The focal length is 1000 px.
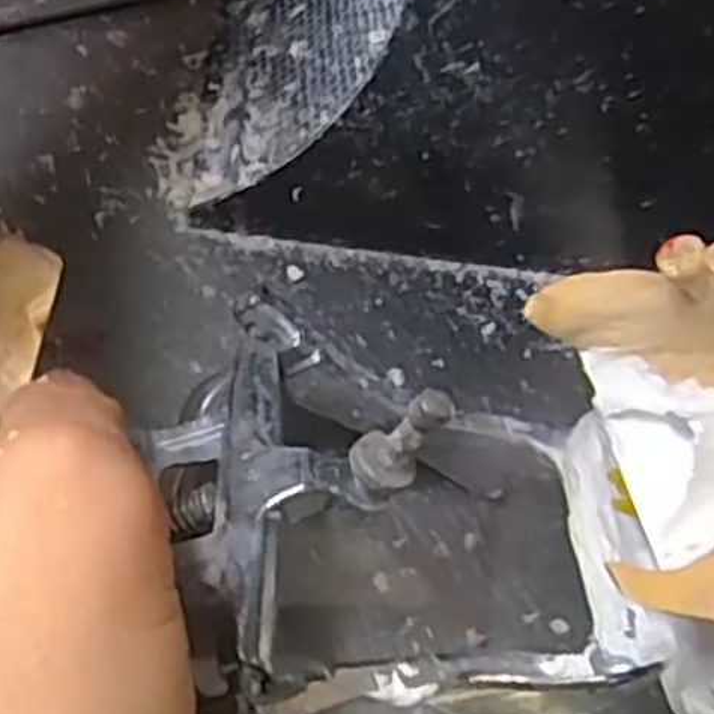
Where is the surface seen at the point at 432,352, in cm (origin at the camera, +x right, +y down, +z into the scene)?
(1.7, -0.1, 23.9)

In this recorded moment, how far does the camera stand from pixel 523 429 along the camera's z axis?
203 mm

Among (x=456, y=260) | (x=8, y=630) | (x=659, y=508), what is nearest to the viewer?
(x=8, y=630)

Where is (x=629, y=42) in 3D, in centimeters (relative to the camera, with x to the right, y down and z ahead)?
(5.1, -6.1, 19.9)

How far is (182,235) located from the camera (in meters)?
0.241

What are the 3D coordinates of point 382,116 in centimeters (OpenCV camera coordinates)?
(0.5, -5.1, 21.3)

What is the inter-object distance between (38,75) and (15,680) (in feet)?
0.670

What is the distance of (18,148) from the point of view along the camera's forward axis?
24.4 cm

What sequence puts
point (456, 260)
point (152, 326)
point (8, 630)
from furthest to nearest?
1. point (456, 260)
2. point (152, 326)
3. point (8, 630)

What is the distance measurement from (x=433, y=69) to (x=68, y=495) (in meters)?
0.129

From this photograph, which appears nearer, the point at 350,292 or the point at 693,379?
the point at 693,379

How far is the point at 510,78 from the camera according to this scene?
0.205m

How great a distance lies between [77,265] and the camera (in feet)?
0.751

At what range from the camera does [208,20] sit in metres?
0.286

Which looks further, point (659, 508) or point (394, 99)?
point (394, 99)

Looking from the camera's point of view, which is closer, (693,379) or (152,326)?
(693,379)

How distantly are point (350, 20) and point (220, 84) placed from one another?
4.6 centimetres

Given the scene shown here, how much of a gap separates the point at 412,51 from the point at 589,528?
0.315 ft

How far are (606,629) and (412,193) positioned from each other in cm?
10.5

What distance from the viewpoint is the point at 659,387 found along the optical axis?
0.573ft

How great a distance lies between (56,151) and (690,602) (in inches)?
7.12

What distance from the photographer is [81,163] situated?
0.245m

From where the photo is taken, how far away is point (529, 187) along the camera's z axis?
9.16 inches
